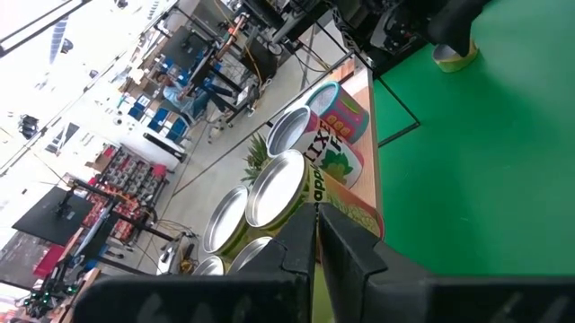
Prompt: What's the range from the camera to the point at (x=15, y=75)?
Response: approximately 12.4ft

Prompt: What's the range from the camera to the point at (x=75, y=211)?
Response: approximately 9.2ft

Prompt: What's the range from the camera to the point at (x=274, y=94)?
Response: approximately 12.7ft

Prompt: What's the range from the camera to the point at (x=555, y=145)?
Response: approximately 1.0ft

